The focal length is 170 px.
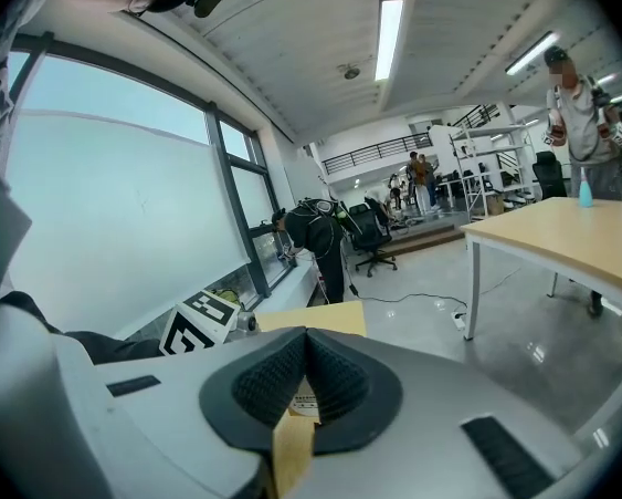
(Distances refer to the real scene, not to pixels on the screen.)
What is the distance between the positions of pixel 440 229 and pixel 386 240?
4.475 feet

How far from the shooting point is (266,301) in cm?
153.2

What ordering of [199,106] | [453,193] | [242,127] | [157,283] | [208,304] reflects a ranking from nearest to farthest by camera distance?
1. [208,304]
2. [157,283]
3. [199,106]
4. [242,127]
5. [453,193]

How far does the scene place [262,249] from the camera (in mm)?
1933

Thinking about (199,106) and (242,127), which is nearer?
(199,106)

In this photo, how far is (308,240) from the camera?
5.289 ft

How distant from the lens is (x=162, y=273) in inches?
30.85

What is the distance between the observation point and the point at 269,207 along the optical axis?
2.190 meters

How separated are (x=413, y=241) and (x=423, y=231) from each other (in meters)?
0.292

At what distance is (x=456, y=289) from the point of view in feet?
4.242

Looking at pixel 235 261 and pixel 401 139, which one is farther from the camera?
pixel 401 139

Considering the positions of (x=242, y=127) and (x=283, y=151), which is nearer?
(x=242, y=127)

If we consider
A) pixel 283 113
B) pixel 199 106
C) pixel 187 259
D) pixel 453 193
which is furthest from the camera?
pixel 453 193

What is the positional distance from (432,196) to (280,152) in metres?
4.084

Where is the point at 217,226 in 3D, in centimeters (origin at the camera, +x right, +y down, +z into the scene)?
(-79.6, -19.6, 129.5)

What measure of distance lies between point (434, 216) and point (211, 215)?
14.014 ft

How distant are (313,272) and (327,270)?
0.634 meters

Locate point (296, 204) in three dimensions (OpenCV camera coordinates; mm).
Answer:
(-199, -630, 2261)

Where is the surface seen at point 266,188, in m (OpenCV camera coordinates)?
(-0.623, -0.861, 2.232)

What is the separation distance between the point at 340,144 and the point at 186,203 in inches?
193.77

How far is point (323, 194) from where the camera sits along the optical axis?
2177 millimetres

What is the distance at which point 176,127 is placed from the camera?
3.201ft

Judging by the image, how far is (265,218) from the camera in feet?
6.717
